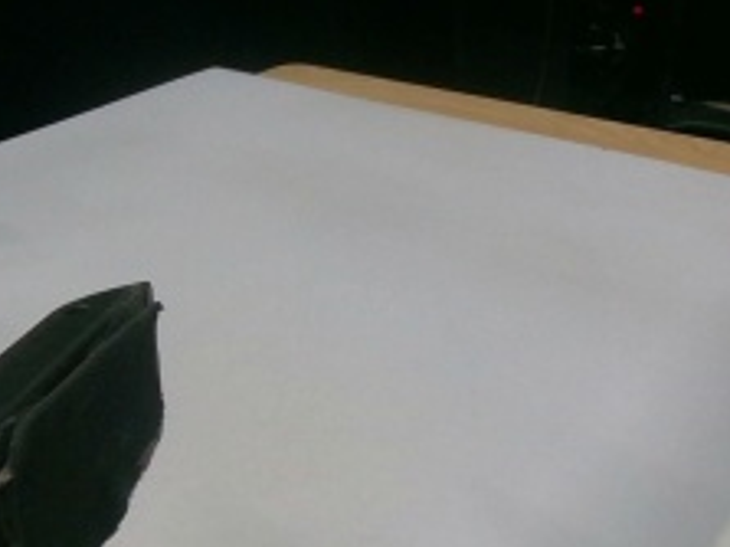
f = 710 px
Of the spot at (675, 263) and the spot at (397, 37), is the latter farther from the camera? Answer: yep
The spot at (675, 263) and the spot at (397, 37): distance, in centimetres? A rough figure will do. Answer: 145cm
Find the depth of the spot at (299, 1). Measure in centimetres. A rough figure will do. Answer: 155cm
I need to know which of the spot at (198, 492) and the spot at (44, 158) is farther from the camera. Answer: the spot at (44, 158)
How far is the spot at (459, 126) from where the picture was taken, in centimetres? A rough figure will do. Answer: 51cm
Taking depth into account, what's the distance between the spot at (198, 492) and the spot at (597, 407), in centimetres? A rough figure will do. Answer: 15cm
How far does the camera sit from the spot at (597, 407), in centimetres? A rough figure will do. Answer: 26cm
